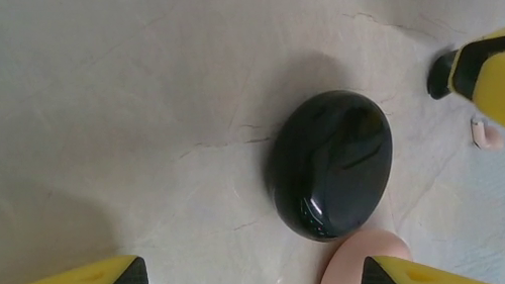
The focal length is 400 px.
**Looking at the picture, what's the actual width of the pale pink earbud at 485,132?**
1.6 centimetres

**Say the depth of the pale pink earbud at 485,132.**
24.2 centimetres

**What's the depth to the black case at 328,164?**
11.3 centimetres

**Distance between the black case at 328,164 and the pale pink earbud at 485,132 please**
17.7 centimetres

